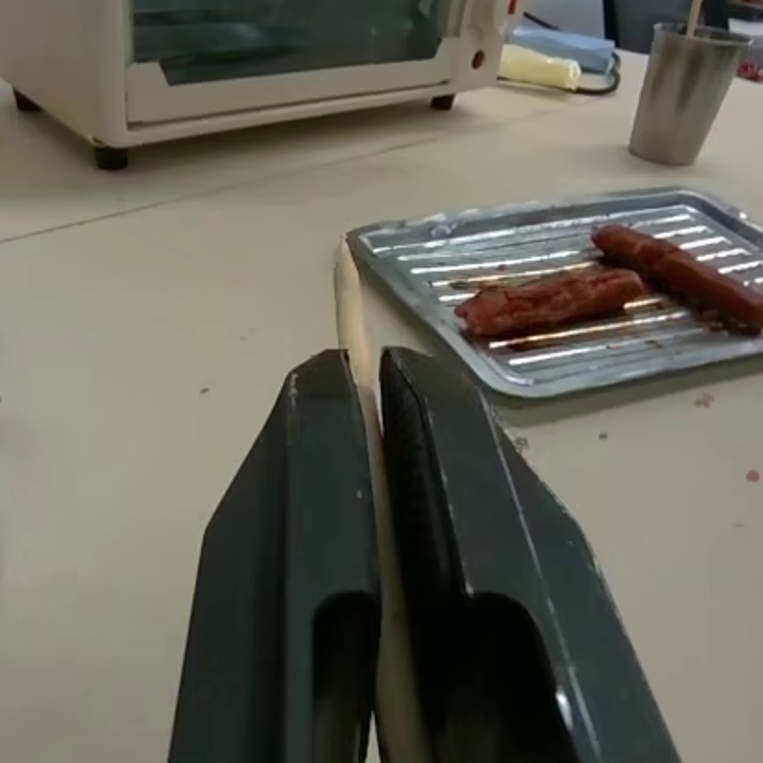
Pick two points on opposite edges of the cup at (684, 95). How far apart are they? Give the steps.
True span ≈ 5.1 cm
Endpoints: (644, 85), (719, 104)
Span in pixels = sqrt((719 - 644)^2 + (104 - 85)^2) = 77 px
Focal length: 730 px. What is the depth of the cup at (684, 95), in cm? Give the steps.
Depth = focal length * true span / span in pixels = 730 * 5.1 / 77 = 48.4 cm
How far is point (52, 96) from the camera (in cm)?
43.3
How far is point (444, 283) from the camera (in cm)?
32.2
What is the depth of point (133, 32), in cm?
37.8
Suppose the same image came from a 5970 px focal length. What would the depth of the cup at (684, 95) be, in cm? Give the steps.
Depth = focal length * true span / span in pixels = 5970 * 5.1 / 77 = 395.4 cm
